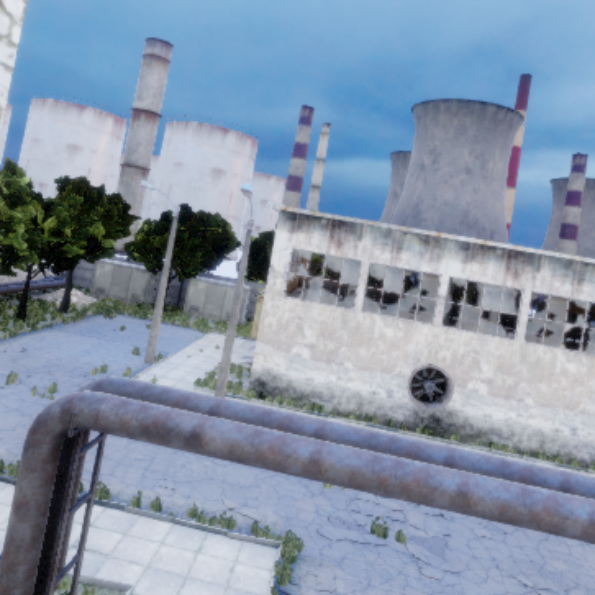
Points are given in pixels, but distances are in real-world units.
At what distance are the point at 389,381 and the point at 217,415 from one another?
63.4ft

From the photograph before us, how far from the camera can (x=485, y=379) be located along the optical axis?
27407mm

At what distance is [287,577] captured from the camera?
14391 mm

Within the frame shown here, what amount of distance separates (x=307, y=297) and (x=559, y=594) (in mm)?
25192

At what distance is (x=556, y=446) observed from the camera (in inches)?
1080

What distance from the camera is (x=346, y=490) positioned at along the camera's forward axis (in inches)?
788

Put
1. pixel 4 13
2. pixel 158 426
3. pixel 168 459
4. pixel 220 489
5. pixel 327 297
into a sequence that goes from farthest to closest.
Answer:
1. pixel 327 297
2. pixel 168 459
3. pixel 220 489
4. pixel 158 426
5. pixel 4 13

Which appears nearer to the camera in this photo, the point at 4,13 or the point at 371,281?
the point at 4,13

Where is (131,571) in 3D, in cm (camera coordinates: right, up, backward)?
(-395, -634, -1371)

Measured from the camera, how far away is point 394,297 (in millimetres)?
45544

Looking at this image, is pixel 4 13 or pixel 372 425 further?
pixel 372 425

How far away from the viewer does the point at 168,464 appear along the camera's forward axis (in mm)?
19388

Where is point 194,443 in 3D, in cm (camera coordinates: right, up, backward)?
(-160, -217, -860)

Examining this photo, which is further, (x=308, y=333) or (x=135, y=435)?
(x=308, y=333)

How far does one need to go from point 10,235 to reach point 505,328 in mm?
35934

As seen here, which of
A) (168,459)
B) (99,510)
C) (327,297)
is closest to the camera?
(99,510)

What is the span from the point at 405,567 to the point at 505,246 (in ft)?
52.7

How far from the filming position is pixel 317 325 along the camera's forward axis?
27.9m

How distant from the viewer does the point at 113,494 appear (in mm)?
16868

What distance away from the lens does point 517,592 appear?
16.0 m

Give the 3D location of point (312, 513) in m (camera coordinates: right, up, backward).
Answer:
(0.46, -6.63, -17.99)

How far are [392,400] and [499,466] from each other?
1878 centimetres

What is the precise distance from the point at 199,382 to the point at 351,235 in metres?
11.1
